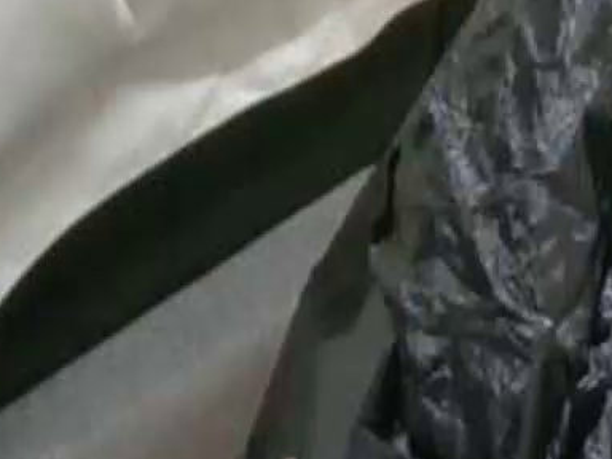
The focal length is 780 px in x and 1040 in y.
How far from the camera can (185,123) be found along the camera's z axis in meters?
0.264

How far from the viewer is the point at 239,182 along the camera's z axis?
13.99 inches

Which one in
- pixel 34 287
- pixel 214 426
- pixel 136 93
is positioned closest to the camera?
pixel 136 93

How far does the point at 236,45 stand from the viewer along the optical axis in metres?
0.252

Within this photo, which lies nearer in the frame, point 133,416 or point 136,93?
point 136,93

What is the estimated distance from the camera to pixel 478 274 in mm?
95

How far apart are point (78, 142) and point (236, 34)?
5.5 centimetres

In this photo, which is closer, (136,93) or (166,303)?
(136,93)

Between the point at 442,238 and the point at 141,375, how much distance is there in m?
0.260

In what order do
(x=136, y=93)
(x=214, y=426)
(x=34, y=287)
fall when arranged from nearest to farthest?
1. (x=136, y=93)
2. (x=34, y=287)
3. (x=214, y=426)

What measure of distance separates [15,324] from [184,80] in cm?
10.4

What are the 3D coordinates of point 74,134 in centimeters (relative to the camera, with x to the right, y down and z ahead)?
(-6.3, -1.9, 21.9)

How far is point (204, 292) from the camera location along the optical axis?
367 millimetres

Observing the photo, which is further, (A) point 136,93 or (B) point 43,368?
(B) point 43,368

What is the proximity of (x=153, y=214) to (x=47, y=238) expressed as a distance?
0.091m

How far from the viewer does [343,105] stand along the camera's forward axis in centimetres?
38.8

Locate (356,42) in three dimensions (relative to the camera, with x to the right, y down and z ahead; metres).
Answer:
(0.021, -0.056, 0.317)

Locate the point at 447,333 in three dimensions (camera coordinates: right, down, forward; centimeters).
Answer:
(1.7, 1.0, 9.5)

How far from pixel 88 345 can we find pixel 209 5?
0.149 metres

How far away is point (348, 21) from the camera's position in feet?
0.975

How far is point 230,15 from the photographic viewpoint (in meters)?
0.236

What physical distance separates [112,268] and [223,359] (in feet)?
0.220

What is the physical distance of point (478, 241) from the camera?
9.6 centimetres
